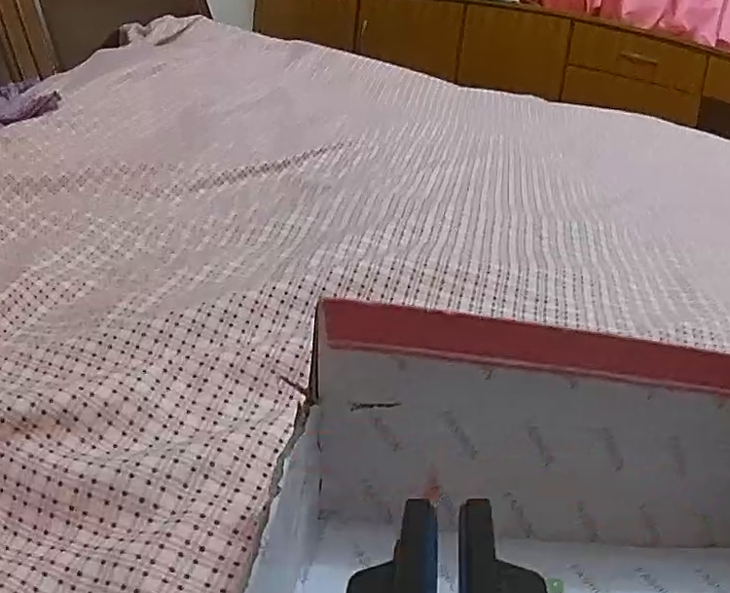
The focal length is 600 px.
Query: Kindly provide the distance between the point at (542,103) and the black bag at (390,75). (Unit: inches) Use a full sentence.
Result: I'd need a view that shows the black bag, and this one doesn't.
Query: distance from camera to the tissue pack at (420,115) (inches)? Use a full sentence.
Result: I can't spot any tissue pack.
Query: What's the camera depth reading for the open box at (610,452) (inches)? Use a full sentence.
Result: In this image, the depth of the open box at (610,452) is roughly 7.0 inches.
